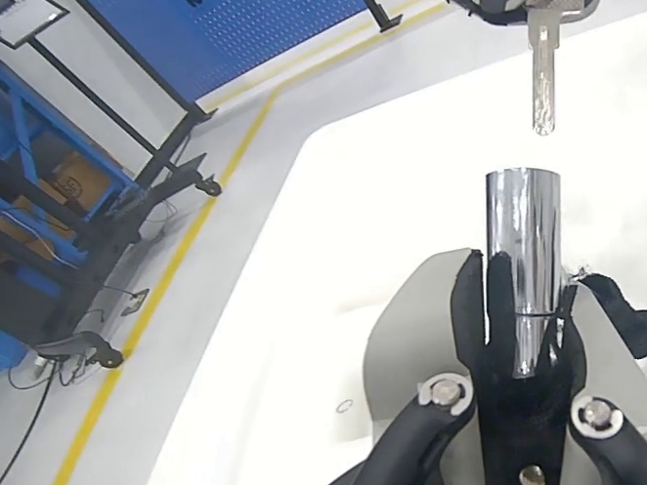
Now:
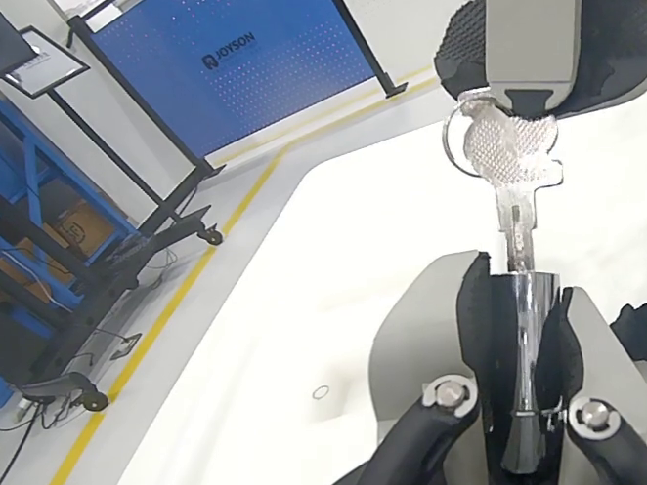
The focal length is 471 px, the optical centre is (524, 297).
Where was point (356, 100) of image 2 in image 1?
[349, 34]
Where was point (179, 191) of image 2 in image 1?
[172, 139]
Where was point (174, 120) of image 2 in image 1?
[160, 63]
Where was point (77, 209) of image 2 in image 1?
[71, 162]
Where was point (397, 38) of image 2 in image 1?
out of view
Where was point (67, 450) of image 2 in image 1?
[88, 406]
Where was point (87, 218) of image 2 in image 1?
[82, 171]
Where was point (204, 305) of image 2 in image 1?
[209, 259]
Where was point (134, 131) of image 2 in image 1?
[120, 76]
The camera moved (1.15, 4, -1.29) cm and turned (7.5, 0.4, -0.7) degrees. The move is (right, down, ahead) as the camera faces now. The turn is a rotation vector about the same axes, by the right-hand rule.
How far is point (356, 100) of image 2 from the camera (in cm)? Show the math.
Same point in image 1: (349, 34)
Lens distortion: too large to triangulate
Depth ≈ 309.9 cm
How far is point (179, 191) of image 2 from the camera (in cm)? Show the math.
Same point in image 1: (172, 139)
Lens distortion: too large to triangulate
Depth ≈ 303.6 cm
